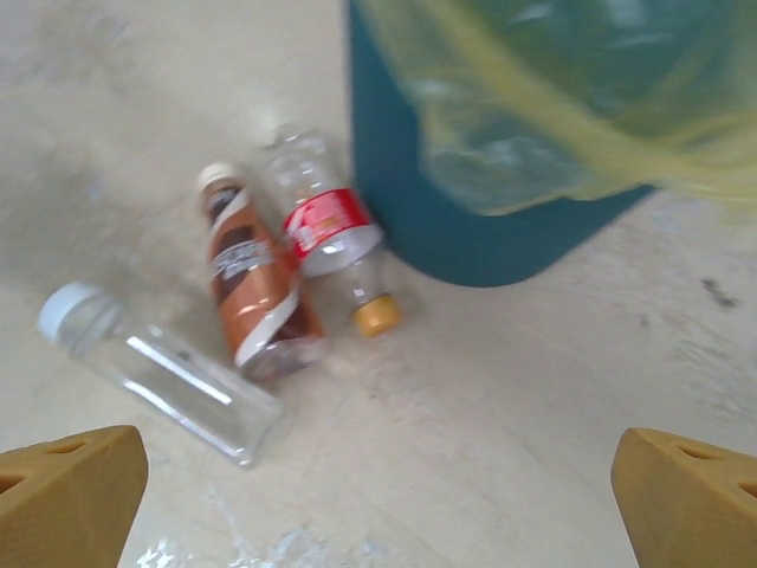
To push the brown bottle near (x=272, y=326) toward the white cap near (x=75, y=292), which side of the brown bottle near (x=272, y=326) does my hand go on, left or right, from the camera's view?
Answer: right
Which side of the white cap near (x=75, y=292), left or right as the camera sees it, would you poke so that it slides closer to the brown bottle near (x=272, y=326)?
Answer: left
